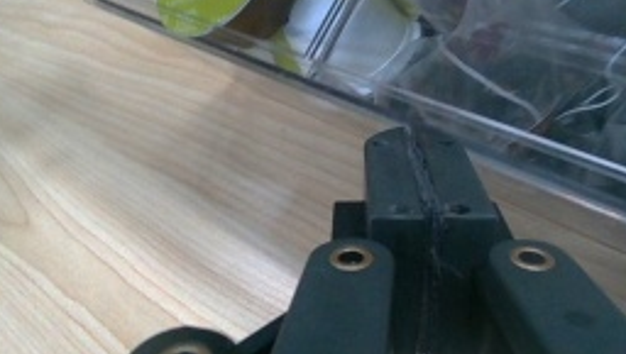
From where the picture was taken, the spot at column 387, row 264 is about 0.070 m away.
Relative to the camera, the spot at column 297, row 216 sits at a depth of 0.228 m.
Along the camera's viewing axis, the spot at column 617, row 10 is 0.148 m out.
In camera coordinates, the spot at column 74, row 228 has a depth of 0.259 m.
Relative to the camera, the spot at column 25, row 291 sits at a depth of 0.242 m.
